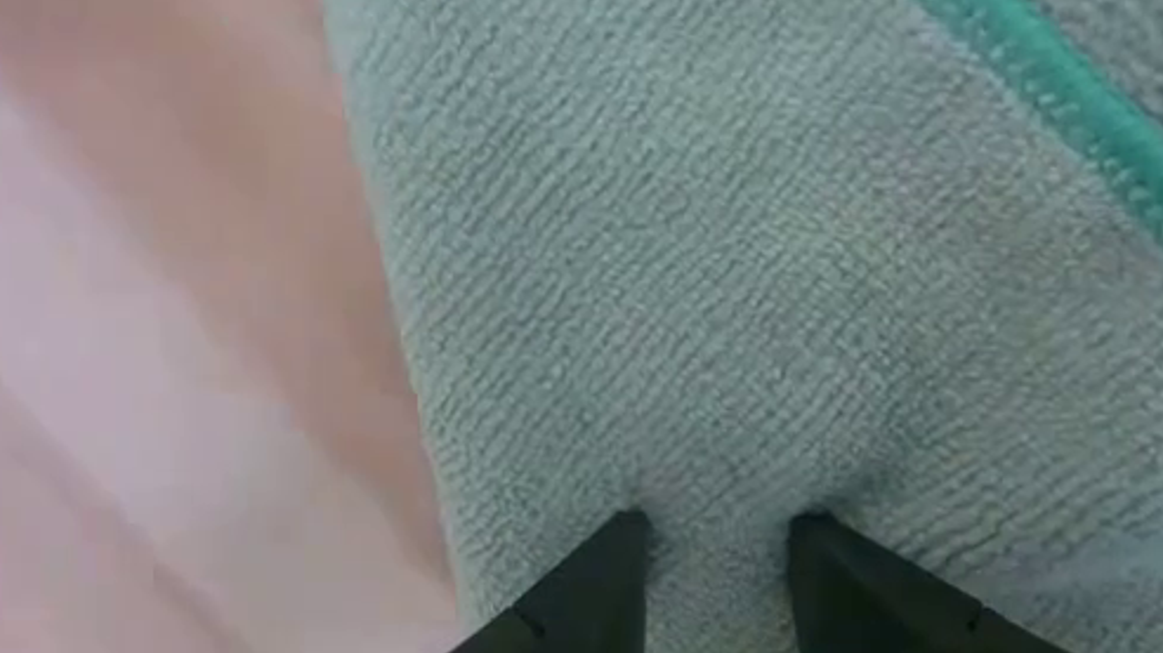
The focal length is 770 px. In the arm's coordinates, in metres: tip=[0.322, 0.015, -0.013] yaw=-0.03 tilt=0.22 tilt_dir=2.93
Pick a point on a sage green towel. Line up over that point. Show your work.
Sage green towel: at (713, 489)
Where the gripper would land: (721, 540)
Error right in the picture ≈ -0.001 m
Error up in the picture ≈ 0.009 m
Picture right, in the arm's axes = (cos(yaw), sin(yaw)) = (cos(-0.03), sin(-0.03)) = (1.000, -0.030)
Picture up, in the arm's axes = (-sin(yaw), cos(yaw)) = (0.030, 1.000)
Move = error right · picture right + error up · picture up = -0.001 · (1.000, -0.030) + 0.009 · (0.030, 1.000) = (-0.001, 0.009) m
Goal = tip + move = (0.322, 0.015) + (-0.001, 0.009) = (0.321, 0.024) m
Length of the move = √((-0.001)² + 0.009²) = 0.009 m
Already lined up (within 0.02 m)? 0.009 < 0.02, so yes
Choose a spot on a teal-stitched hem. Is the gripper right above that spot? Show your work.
Teal-stitched hem: at (1138, 180)
Where the gripper would land: (721, 540)
Error right in the picture ≈ 0.045 m
Error up in the picture ≈ 0.049 m
Picture right, in the arm's axes = (cos(yaw), sin(yaw)) = (cos(-0.03), sin(-0.03)) = (1.000, -0.030)
Picture up, in the arm's axes = (-sin(yaw), cos(yaw)) = (0.030, 1.000)
Move = error right · picture right + error up · picture up = 0.045 · (1.000, -0.030) + 0.049 · (0.030, 1.000) = (0.046, 0.048) m
Goal = tip + move = (0.322, 0.015) + (0.046, 0.048) = (0.368, 0.063) m
Length of the move = √(0.046² + 0.048²) = 0.066 m
Lined up (within 0.02 m)? 0.066 ≥ 0.02, so no
